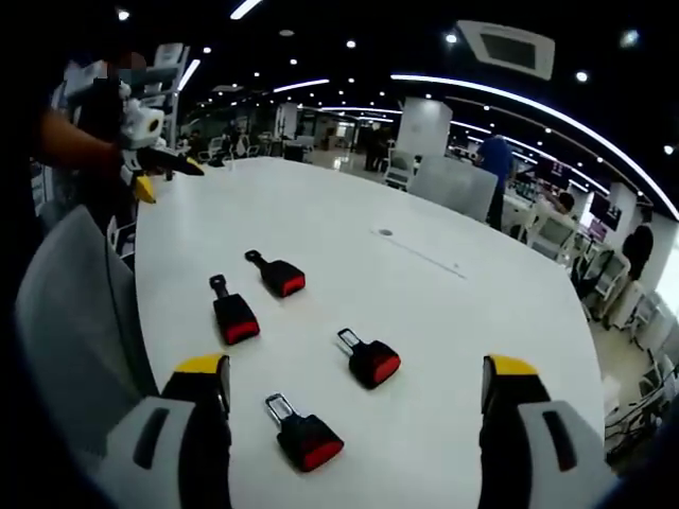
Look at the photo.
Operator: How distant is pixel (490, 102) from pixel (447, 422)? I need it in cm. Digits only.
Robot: 620
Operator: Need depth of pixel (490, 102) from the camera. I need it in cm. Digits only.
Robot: 357
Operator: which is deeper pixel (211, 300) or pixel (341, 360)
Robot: pixel (211, 300)
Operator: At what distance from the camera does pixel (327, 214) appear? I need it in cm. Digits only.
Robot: 68
